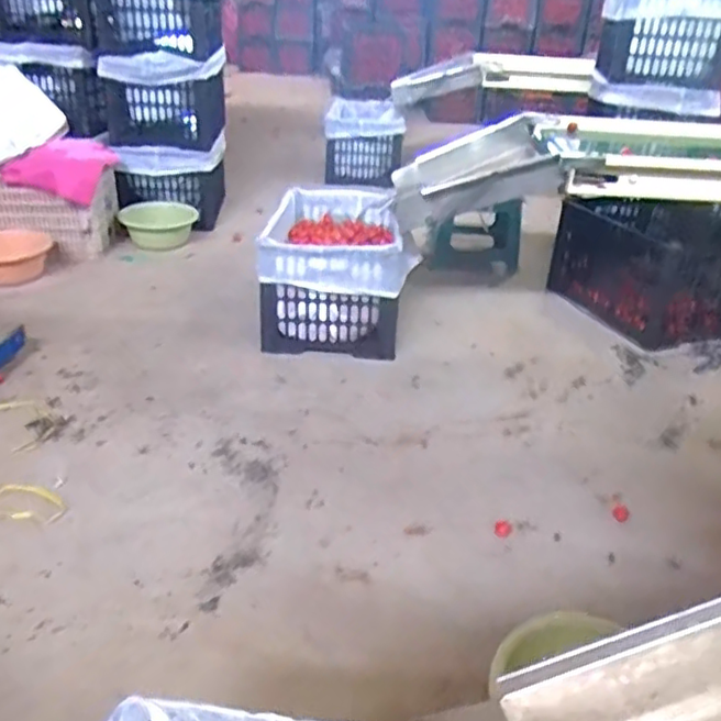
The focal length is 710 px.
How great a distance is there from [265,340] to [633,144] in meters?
1.119

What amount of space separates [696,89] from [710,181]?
78.1cm

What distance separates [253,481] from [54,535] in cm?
34.5

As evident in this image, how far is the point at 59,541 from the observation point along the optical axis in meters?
1.178

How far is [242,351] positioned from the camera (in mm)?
1710

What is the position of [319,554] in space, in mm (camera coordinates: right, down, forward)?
(-67, 316, 1150)

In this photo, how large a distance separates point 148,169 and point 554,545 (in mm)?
1773

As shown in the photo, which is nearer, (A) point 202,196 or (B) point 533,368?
(B) point 533,368

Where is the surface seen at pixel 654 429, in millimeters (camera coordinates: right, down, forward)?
(627, 146, 1503)

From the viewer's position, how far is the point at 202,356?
1755mm

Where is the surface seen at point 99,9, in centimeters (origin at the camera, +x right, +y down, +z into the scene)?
(-90.3, -121.5, 243.9)

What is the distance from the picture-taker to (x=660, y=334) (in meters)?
1.733

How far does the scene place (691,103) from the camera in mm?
2165

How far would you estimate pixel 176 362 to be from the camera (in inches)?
69.06

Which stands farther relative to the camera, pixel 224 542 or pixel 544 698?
pixel 224 542

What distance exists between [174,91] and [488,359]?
1334mm

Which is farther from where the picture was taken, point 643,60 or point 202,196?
point 202,196

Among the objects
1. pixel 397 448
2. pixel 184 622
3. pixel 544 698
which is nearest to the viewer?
pixel 544 698

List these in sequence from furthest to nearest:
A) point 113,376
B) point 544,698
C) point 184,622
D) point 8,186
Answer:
point 8,186 → point 113,376 → point 184,622 → point 544,698

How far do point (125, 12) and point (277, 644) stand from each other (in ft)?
6.375

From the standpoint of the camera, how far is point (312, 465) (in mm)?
1369

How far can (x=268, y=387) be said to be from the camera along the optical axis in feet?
5.251

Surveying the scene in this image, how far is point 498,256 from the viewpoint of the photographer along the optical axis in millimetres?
2311
